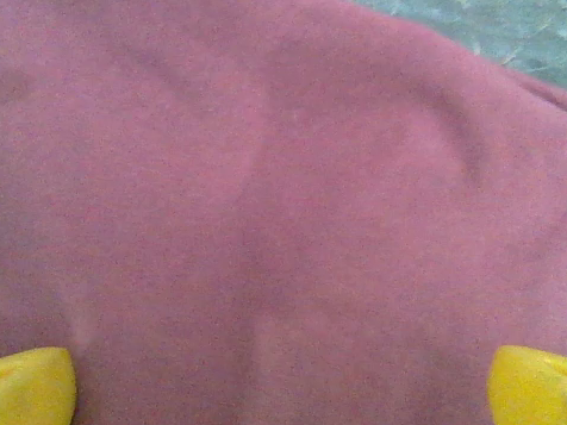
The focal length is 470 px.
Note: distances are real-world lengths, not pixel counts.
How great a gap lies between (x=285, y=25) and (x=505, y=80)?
0.066 metres

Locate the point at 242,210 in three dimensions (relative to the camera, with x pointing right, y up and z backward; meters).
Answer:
(-0.010, 0.001, -0.114)

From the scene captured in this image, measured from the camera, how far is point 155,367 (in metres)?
0.105

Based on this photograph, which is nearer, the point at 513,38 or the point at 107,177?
the point at 107,177

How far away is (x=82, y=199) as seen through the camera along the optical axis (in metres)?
0.109

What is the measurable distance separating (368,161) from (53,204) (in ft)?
0.257

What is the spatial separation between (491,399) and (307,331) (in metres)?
0.041

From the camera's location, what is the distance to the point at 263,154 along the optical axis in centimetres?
11.8

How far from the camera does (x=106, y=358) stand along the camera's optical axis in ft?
0.340

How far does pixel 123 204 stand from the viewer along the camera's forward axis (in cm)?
11.0

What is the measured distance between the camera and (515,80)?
0.134 meters

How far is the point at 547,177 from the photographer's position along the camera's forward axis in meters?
0.129

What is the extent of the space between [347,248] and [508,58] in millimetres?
76

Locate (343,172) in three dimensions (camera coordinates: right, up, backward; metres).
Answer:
(0.016, 0.011, -0.120)

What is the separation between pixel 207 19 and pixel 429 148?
69 millimetres

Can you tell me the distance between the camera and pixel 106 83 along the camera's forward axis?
0.115 meters

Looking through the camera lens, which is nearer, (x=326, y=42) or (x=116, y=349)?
(x=116, y=349)

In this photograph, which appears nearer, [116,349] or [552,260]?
[116,349]

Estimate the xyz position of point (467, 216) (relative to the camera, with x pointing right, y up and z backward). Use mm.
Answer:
(49, -1, -123)

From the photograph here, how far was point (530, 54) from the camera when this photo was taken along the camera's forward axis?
0.448ft
